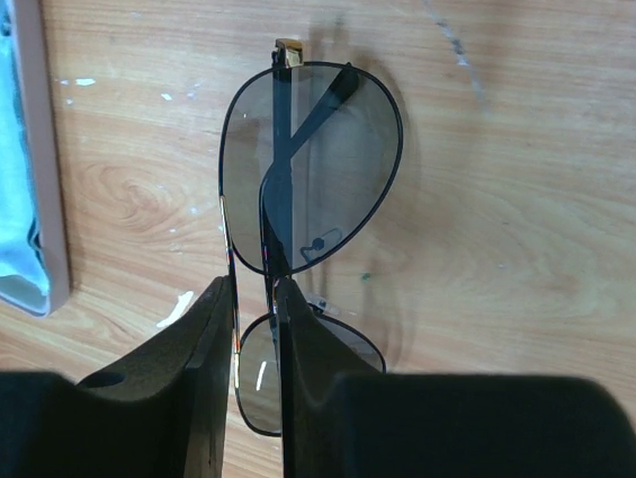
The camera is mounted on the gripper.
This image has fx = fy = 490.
what depth is the spot at pixel (305, 366) at
A: 32.7 centimetres B: 16.2 centimetres C: 8.0 centimetres
C
what depth is the spot at pixel (528, 51) at
A: 6.9 centimetres B: 46.3 centimetres C: 24.6 centimetres D: 13.0 centimetres
D
what depth is the spot at pixel (148, 166) at
A: 10.4 centimetres B: 61.7 centimetres C: 18.9 centimetres D: 34.1 centimetres
C
what depth is the spot at pixel (599, 74) at
A: 12.8 centimetres B: 32.7 centimetres C: 20.5 centimetres D: 8.0 centimetres
A
what depth is the spot at pixel (200, 183) at
A: 9.1 centimetres B: 18.4 centimetres
B
what depth is the spot at pixel (334, 21) at
A: 8.4 centimetres B: 4.9 centimetres C: 14.2 centimetres
C
quick q: the spot at pixel (233, 406) under 17 centimetres from the cam?
A: Yes B: No
B
So how far is the spot at pixel (148, 166) from the spot at pixel (599, 74)?
A: 4.9 centimetres B: 27.0 centimetres C: 8.7 centimetres D: 15.3 centimetres
D
